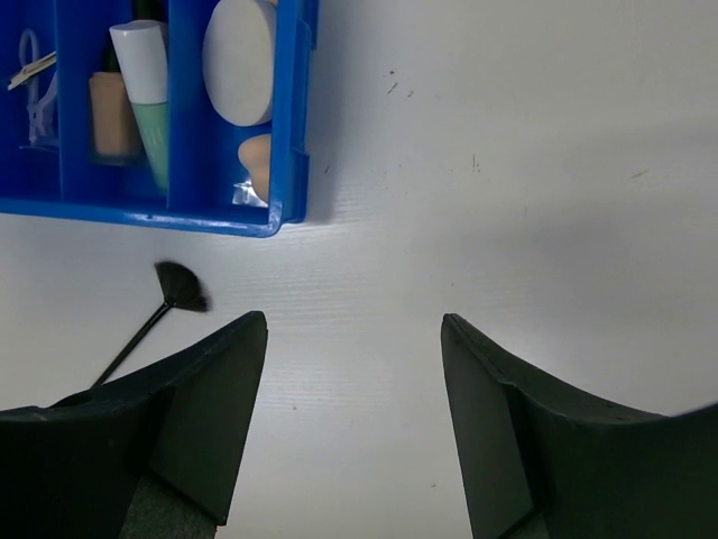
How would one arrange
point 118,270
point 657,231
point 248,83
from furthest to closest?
1. point 118,270
2. point 657,231
3. point 248,83

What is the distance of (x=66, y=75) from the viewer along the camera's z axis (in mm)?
311

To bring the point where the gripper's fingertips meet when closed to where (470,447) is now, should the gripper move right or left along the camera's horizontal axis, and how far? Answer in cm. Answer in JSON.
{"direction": "right", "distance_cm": 3.0}

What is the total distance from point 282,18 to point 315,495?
387 millimetres

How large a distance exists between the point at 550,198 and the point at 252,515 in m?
0.390

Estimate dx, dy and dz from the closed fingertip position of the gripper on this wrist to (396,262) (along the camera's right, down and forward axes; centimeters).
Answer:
(2.8, -2.2, 21.1)

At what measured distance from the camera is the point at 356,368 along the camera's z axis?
37.9 centimetres

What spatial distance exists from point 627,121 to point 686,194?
7.1cm

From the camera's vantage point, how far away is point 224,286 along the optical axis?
380mm

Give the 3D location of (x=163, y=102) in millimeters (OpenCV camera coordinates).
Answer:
(-143, -113, 303)

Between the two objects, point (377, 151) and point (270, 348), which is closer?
point (377, 151)

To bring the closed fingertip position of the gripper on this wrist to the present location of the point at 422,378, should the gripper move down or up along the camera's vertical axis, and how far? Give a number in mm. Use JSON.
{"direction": "down", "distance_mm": 76}

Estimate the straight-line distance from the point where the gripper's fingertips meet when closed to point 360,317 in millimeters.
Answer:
223

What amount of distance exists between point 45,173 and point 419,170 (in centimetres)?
32.3

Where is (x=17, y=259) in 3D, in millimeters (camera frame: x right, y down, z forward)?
(-322, -6, 398)

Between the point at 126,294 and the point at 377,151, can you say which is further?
the point at 126,294

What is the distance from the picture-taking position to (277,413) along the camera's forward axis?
0.394 m

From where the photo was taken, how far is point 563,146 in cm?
33.1

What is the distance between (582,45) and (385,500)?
40.7 cm

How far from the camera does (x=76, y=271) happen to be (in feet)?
1.289

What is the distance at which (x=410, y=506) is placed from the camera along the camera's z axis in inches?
15.56

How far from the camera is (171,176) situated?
313 millimetres

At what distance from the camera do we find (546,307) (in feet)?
1.155

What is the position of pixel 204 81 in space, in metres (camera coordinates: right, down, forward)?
(-0.126, -0.141, 0.334)

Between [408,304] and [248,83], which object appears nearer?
[248,83]

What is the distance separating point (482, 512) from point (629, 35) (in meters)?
0.351

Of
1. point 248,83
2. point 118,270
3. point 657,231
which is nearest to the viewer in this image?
point 248,83
